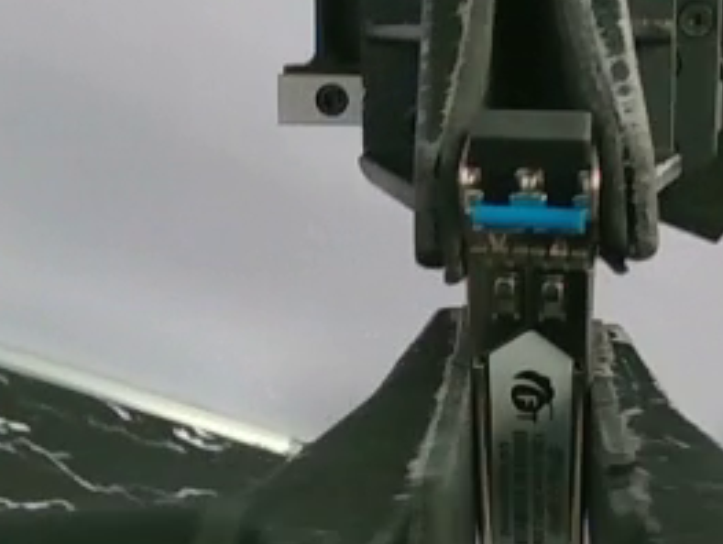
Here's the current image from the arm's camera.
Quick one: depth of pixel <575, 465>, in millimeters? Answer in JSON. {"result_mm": 123}
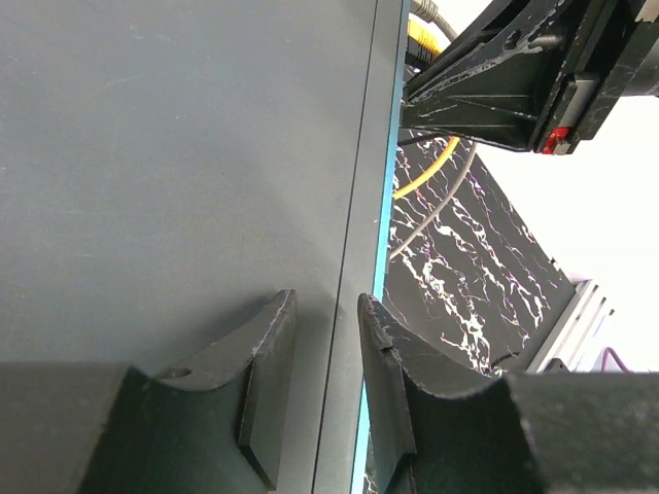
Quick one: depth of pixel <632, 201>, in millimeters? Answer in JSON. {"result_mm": 661}
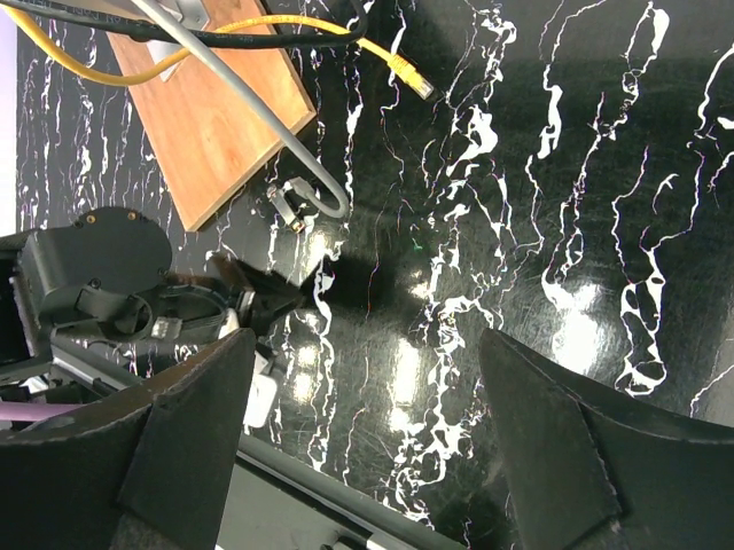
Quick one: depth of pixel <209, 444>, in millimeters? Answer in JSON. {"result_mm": 108}
